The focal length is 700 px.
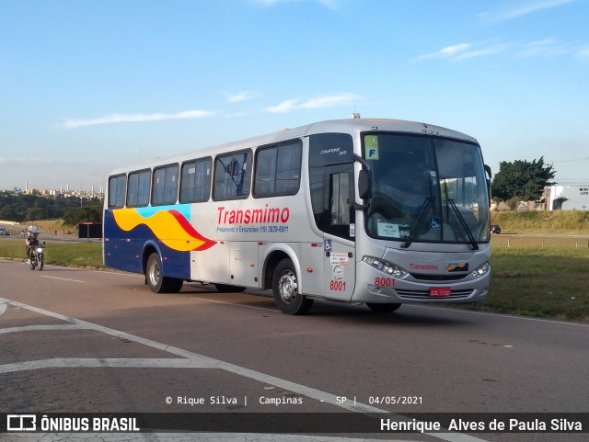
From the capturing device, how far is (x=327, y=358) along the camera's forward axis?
891 centimetres

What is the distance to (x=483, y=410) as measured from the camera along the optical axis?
6.44 meters

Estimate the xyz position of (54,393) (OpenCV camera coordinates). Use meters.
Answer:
(-2.43, 1.76, 7.09)

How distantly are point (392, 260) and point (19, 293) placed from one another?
36.0ft

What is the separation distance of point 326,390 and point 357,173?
16.6 ft

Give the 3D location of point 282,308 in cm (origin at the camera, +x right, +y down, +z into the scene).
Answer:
(-24, 169, 1349)

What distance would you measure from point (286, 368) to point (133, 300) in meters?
8.74

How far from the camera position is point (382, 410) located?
6484 mm

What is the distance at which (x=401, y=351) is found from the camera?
944 centimetres

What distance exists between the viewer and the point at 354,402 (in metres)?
6.75

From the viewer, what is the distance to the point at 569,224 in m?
70.4

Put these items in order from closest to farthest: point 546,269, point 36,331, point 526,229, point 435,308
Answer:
point 36,331
point 435,308
point 546,269
point 526,229

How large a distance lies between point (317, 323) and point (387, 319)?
154cm

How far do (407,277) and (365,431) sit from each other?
5.71m

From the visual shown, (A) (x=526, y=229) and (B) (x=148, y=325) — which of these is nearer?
(B) (x=148, y=325)

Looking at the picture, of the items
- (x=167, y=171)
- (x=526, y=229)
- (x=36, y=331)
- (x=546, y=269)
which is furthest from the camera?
(x=526, y=229)

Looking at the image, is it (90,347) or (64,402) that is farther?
(90,347)

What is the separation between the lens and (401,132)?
11.8m

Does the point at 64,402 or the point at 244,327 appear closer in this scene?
the point at 64,402

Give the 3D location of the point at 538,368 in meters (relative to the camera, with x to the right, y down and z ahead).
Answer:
(2.91, 1.76, 8.31)

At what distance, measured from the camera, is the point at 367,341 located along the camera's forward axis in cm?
1030

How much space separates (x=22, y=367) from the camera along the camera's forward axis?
8.34 meters

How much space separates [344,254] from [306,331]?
4.83 ft
